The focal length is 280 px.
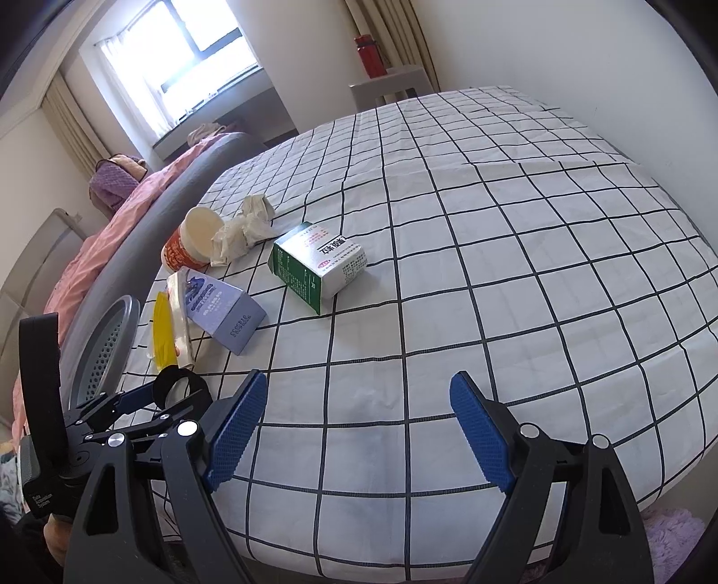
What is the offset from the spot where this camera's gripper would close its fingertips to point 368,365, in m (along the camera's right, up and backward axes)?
(0.004, -0.001, -0.029)

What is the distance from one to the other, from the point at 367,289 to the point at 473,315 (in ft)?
0.25

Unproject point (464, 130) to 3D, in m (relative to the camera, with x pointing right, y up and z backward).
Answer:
(0.143, 0.231, -0.303)

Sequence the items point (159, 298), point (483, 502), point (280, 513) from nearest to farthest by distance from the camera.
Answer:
1. point (483, 502)
2. point (280, 513)
3. point (159, 298)

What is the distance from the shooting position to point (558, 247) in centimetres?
15.7

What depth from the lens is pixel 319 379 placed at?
0.16 metres

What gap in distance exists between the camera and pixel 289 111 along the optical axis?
1.62m

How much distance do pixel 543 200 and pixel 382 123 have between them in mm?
339

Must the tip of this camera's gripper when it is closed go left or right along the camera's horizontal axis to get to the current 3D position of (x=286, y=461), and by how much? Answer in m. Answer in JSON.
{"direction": "left", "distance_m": 0.043}

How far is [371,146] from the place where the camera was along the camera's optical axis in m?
0.35

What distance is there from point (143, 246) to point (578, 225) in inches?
33.08

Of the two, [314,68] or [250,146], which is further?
[314,68]

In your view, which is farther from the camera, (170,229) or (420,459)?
(170,229)

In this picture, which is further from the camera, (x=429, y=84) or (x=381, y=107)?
(x=429, y=84)

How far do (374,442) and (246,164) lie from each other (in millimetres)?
629

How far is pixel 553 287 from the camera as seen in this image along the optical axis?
143 mm

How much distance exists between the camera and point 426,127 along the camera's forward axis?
1.127ft

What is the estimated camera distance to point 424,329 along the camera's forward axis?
0.525 feet

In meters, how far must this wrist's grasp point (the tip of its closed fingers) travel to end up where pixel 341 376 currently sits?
0.03

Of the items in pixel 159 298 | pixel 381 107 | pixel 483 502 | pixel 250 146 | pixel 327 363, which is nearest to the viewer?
pixel 483 502

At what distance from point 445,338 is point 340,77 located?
6.497 feet

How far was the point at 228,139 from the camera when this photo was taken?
947mm

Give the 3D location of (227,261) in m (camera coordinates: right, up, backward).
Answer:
(-0.139, 0.041, -0.266)

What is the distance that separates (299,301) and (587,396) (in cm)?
20.4

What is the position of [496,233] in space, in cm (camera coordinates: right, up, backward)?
(10.2, 5.0, -18.3)

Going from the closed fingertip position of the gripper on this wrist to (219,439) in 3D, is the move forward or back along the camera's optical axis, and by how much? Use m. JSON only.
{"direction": "back", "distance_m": 0.062}

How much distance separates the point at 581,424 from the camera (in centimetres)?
9.2
